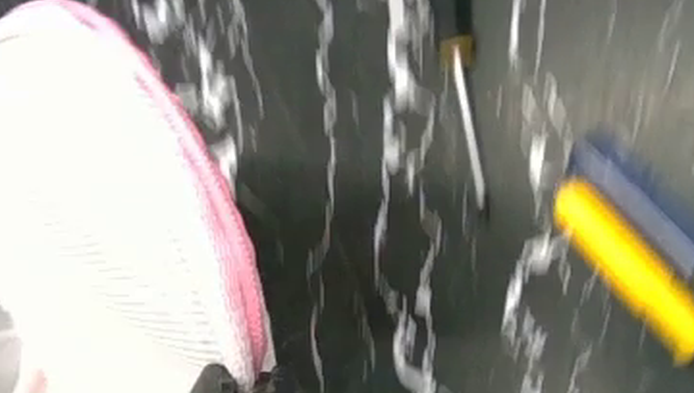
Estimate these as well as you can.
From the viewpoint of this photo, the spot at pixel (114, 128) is 15.0 centimeters away.
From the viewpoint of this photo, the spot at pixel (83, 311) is 17.7 centimeters away.
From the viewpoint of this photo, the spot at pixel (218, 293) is 13.7 centimeters away.
